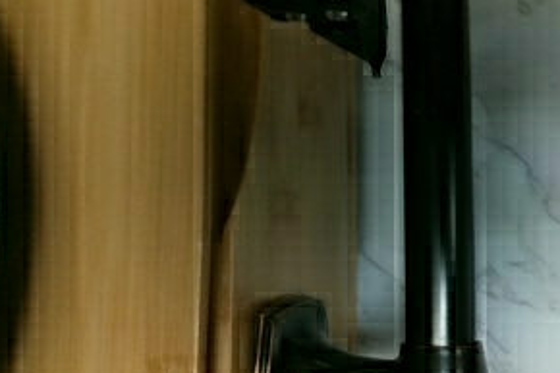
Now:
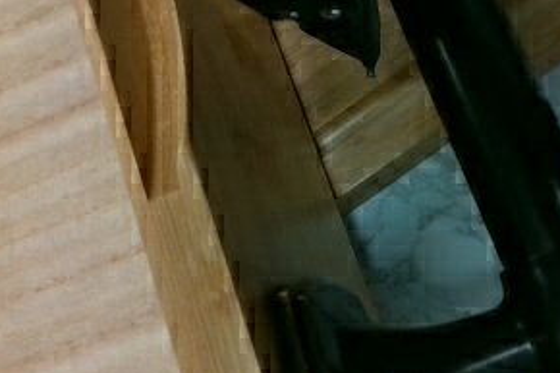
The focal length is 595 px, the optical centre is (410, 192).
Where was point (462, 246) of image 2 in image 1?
out of view
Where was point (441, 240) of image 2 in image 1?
out of view
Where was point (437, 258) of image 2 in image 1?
out of view
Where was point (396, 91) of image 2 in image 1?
out of view
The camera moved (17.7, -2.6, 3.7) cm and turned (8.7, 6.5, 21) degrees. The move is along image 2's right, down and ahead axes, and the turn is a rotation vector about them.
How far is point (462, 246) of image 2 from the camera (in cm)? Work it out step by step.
Match in image 1: out of view, so can't triangulate
Depth by eye ~ 20.2 cm
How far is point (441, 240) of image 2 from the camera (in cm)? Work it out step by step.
Match in image 1: out of view, so can't triangulate
Depth by eye ~ 20.3 cm
